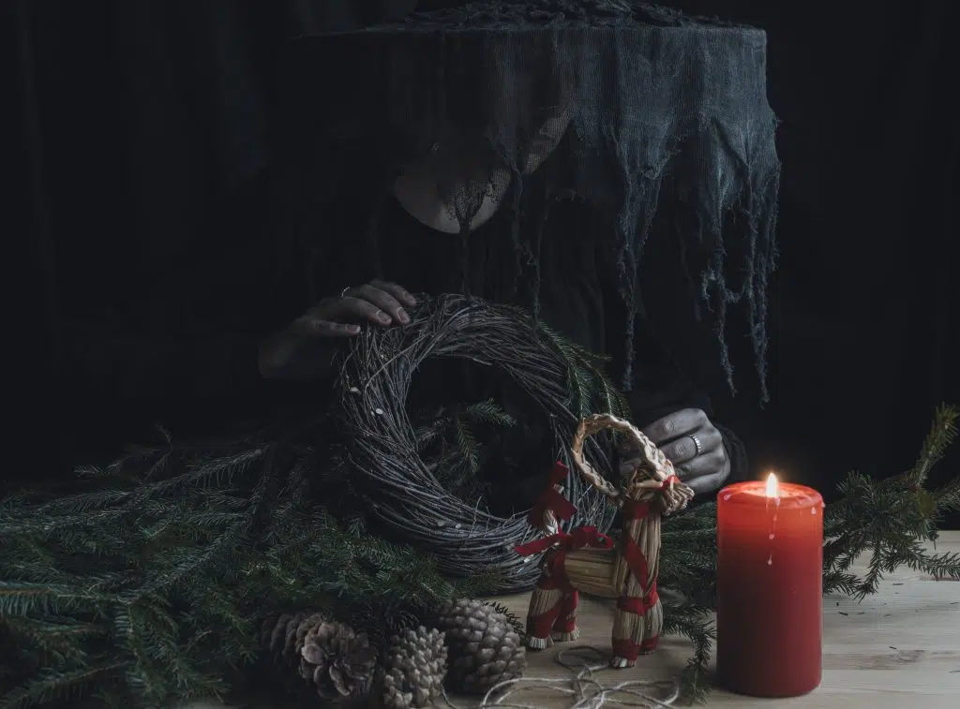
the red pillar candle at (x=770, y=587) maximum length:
0.6 ft.
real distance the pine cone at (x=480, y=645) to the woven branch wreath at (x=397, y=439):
0.7 ft.
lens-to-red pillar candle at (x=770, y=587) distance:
4.3 ft.
